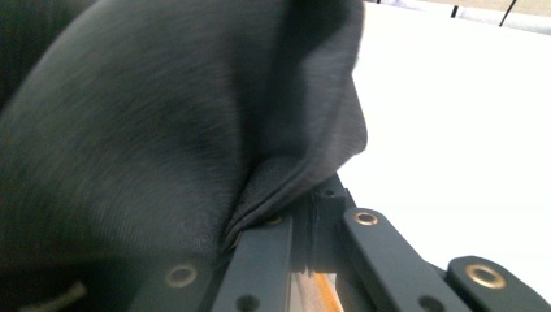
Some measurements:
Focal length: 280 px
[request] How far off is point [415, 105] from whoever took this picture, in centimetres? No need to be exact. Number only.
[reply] 27
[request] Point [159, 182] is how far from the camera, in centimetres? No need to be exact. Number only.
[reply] 7
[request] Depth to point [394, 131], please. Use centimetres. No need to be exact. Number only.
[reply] 25
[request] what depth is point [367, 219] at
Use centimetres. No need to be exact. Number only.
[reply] 7
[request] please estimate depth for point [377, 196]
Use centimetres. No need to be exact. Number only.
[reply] 21
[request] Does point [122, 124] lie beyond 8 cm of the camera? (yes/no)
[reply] No.
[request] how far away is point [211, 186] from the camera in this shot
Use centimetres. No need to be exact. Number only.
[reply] 8
